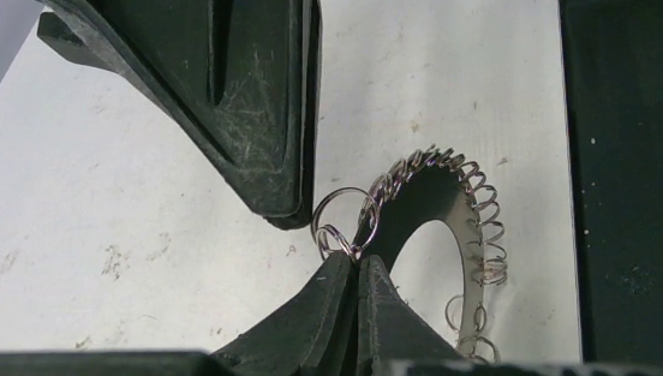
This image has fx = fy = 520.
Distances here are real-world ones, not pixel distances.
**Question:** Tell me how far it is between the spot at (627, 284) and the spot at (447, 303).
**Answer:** 9.1 centimeters.

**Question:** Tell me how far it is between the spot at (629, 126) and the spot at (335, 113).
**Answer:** 20.3 centimeters.

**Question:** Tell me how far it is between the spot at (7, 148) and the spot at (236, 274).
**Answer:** 40.9 centimeters.

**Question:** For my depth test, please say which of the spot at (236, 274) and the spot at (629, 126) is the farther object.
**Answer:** The spot at (236, 274).

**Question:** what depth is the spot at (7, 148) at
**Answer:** 62.1 centimeters.

